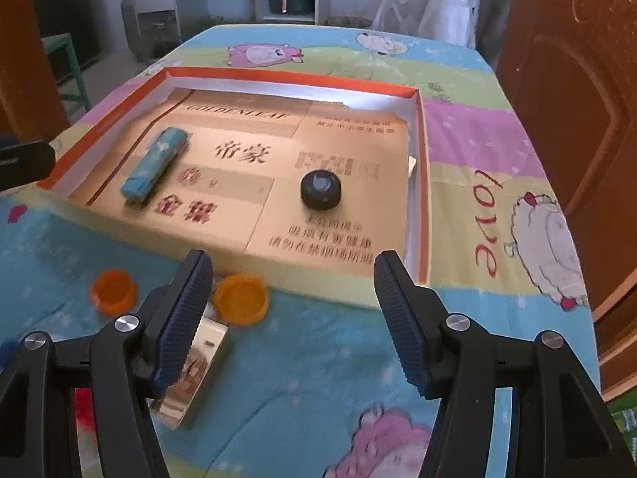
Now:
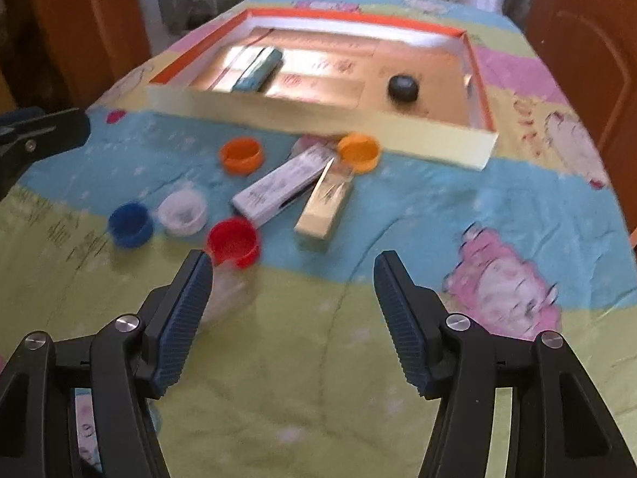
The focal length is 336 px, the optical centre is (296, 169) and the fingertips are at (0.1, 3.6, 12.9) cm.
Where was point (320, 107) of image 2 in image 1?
[206, 233]
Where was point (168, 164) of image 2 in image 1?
[51, 290]
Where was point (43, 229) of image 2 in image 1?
out of view
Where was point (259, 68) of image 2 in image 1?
[155, 160]
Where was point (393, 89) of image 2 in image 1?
[307, 193]
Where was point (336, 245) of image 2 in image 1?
[199, 425]
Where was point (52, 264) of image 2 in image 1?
out of view
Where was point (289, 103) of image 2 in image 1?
[172, 228]
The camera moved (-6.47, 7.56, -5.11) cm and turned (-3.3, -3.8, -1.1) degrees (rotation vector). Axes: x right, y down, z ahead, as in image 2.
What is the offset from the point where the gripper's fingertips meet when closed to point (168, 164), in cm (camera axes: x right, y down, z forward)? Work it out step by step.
In image 1: (51, 290)
Lens distortion: too large to triangulate
Depth ≈ 24.8 cm
Right of the camera ≈ -9.9 cm
Down from the camera ≈ -0.3 cm
From the fingertips = (right, down, depth) - fingertips = (-9.9, -0.3, 24.8) - (0.1, 3.6, 12.9) = (-10.0, -3.9, 11.9) cm
Between the fingers? no
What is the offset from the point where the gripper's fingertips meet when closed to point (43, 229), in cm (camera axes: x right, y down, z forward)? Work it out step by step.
In image 1: out of view, so can't triangulate
Depth ≈ 19.9 cm
Right of the camera ≈ -19.2 cm
Down from the camera ≈ 4.6 cm
From the fingertips = (right, down, depth) - fingertips = (-19.2, 4.6, 19.9) - (0.1, 3.6, 12.9) = (-19.3, 1.0, 7.0) cm
Between the fingers? no
